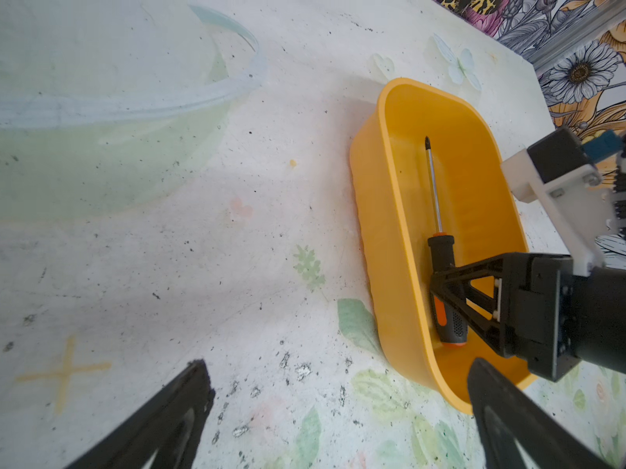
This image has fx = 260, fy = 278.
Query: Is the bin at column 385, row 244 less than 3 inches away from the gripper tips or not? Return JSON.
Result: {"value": false}
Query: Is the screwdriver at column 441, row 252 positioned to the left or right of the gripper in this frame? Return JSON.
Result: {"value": "right"}
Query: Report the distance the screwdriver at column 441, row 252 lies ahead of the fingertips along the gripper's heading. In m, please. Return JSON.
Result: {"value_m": 0.164}
